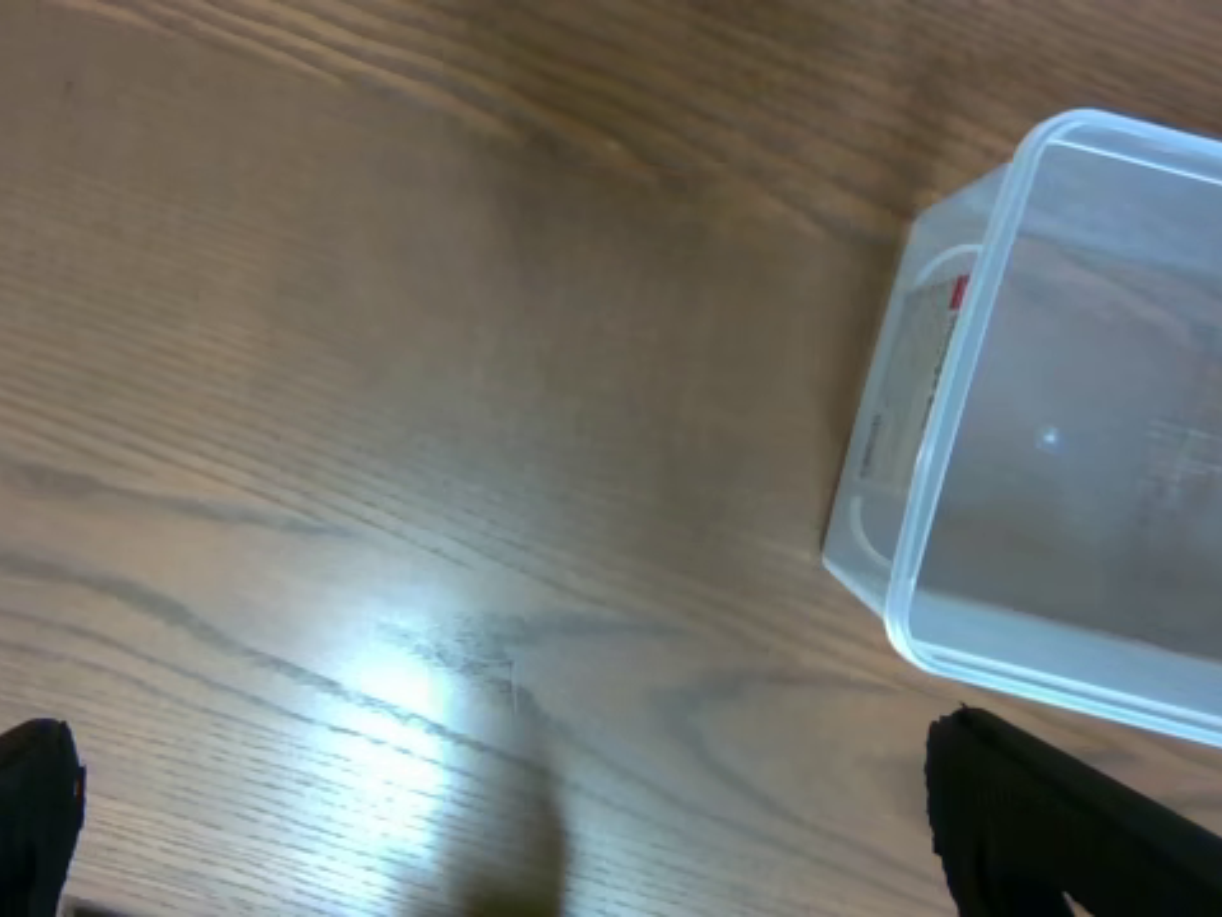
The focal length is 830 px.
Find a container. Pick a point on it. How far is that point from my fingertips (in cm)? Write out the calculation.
Where the fingertips would meet: at (522, 753), depth ≈ 9.5 cm
Container: at (1080, 538), depth ≈ 36.5 cm
Forward = object depth − fingertip depth = 36.5 − 9.5 = 27.0 cm
Right of the fingertips ≈ 24.6 cm
Down from the fingertips ≈ 0.1 cm
Straight-line distance = √(forward² + right² + down²) = √(27.0² + 24.6² + 0.1²) = 36.5 cm
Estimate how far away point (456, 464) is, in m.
0.36
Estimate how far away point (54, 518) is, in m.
0.36
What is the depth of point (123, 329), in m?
0.35
